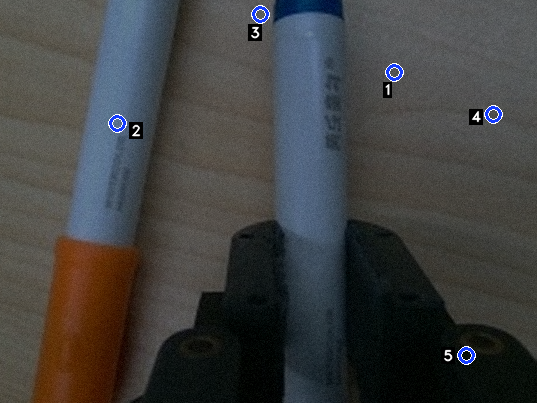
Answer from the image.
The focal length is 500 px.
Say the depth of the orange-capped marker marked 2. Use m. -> 0.104 metres.
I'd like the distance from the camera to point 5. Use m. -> 0.063 metres.
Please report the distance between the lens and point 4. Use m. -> 0.111 metres.
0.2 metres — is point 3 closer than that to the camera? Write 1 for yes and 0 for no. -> 1
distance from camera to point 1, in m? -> 0.114 metres.
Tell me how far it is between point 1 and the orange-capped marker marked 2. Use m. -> 0.061 metres.
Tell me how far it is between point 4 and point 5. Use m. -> 0.066 metres.
